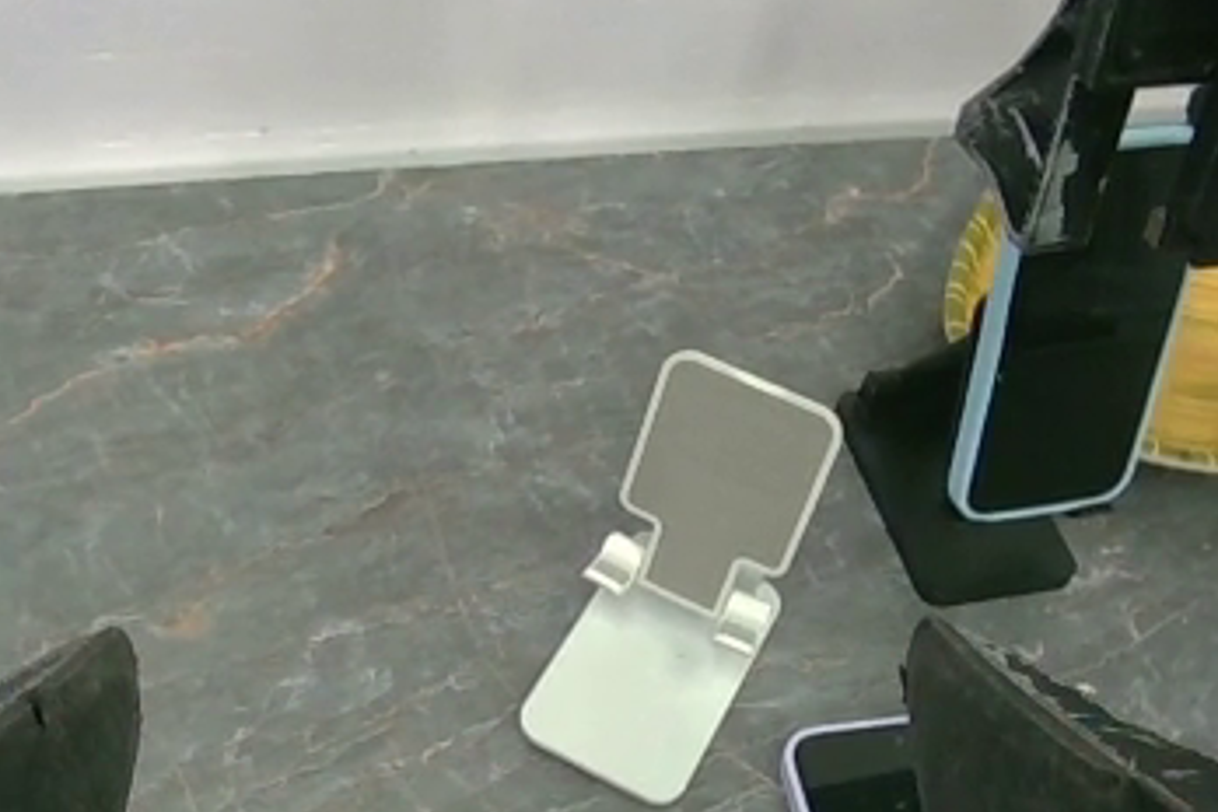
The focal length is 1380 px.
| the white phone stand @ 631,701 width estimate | 2.6in |
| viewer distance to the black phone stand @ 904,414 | 23.9in |
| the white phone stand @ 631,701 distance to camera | 20.0in |
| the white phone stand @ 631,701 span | 6.0in |
